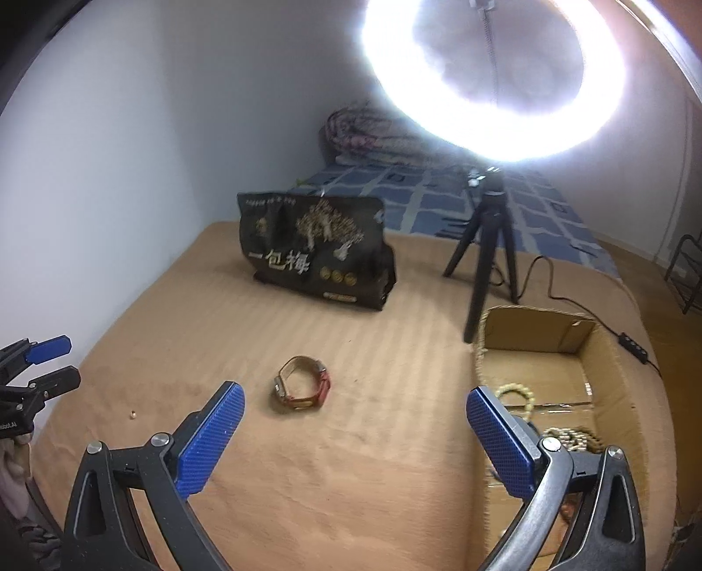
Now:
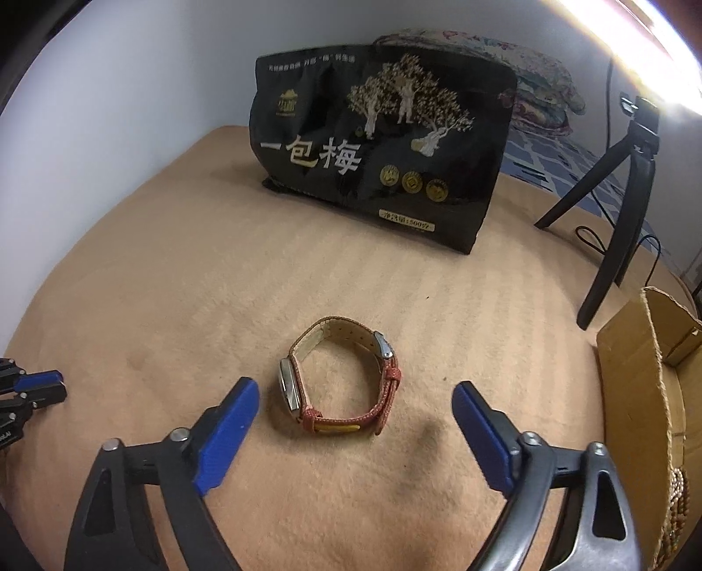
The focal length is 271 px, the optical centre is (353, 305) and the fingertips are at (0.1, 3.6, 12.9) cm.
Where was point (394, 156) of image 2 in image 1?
[326, 261]
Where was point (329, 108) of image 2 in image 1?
[286, 232]
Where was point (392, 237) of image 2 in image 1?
[333, 307]
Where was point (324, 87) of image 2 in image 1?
[281, 218]
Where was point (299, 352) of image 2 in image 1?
[283, 374]
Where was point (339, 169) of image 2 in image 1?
[298, 270]
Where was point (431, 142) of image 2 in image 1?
[344, 250]
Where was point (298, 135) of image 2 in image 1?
[271, 249]
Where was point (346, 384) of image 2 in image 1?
[307, 386]
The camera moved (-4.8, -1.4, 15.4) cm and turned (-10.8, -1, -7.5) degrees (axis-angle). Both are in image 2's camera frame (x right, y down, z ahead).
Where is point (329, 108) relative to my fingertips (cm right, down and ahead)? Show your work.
Same point in image 1: (286, 232)
Lens distortion: too large to triangulate
Estimated depth ≈ 18.0 cm
Right of the camera ≈ -2.0 cm
Down from the camera ≈ -16.2 cm
Offset = (right, down, depth) - fingertips = (-2.0, -16.2, 18.0) - (0.1, 3.6, 12.9) = (-2.1, -19.8, 5.1) cm
Between the fingers? no
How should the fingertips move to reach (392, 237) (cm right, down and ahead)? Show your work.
Same point in image 1: (333, 307)
Lens distortion: small
Without the rotation = (333, 307) rotated by (10.8, 1, 7.5) degrees = (341, 253)
Disparity in x = 341 - 392 = -51 px
Pixels from centre = 341 - 353 = -12 px
Depth = (focal length × move right - pixels from centre × move ahead) / disparity = (271 × (-4.8) - (-12) × 15.4) / (-51) = (-1300.8 - (-184.8)) / (-51) = -1116 / (-51) = 21.9 cm
Right of the camera ≈ 3.3 cm
Down from the camera ≈ -5.7 cm
Offset = (right, down, depth) - fingertips = (3.3, -5.7, 21.9) - (0.1, 3.6, 12.9) = (3.2, -9.3, 9.0) cm
Between the fingers? no
